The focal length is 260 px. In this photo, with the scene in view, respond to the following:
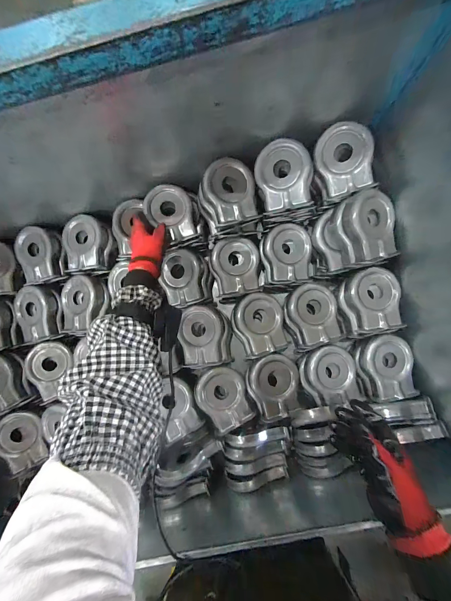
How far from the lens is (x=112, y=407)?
25.6 cm

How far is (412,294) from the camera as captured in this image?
1.595ft

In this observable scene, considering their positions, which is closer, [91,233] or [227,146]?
[227,146]

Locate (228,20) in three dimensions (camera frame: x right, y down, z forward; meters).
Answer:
(0.003, -0.264, 0.246)

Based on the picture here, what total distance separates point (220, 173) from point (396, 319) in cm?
43.3

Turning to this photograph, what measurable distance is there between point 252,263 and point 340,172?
22.6 cm

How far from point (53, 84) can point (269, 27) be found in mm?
224

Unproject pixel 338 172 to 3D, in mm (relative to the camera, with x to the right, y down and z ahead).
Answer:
(202, -230, 468)

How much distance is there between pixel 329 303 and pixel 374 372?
155 mm

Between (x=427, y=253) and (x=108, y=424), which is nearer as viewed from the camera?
(x=108, y=424)

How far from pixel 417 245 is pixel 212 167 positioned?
38.6cm

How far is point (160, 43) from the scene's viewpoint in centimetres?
25.0

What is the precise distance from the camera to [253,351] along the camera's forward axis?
52.1 cm

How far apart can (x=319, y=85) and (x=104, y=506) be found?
0.573 metres

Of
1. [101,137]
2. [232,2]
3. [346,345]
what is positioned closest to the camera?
[232,2]

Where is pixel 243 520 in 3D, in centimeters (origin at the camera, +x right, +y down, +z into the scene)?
(3.2, 40.1, 47.6)

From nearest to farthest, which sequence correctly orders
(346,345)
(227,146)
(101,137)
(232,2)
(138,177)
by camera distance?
(232,2), (101,137), (227,146), (138,177), (346,345)

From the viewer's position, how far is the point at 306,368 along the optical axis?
522 millimetres

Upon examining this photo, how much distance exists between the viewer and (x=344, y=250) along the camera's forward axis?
1.602ft

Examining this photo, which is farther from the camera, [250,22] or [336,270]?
[336,270]

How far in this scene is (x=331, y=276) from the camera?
56.5 centimetres

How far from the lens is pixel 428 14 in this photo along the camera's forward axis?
30.3 cm

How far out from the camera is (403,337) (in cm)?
53.0
